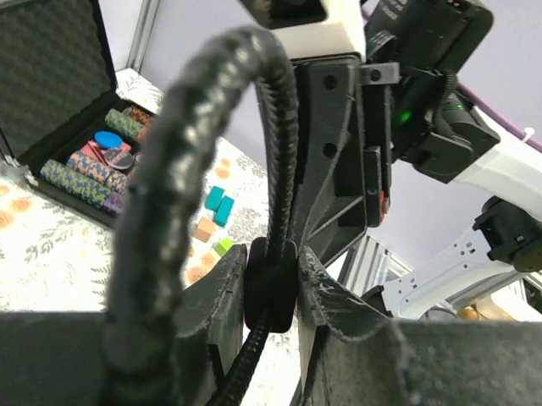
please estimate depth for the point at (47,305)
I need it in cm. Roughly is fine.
around 49 centimetres
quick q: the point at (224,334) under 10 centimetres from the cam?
yes
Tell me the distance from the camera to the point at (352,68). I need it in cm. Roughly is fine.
around 18 centimetres
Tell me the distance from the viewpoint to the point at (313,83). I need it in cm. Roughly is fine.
around 18 centimetres
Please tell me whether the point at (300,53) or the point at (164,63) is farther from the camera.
the point at (164,63)
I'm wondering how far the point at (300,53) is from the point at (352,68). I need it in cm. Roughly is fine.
around 4 centimetres
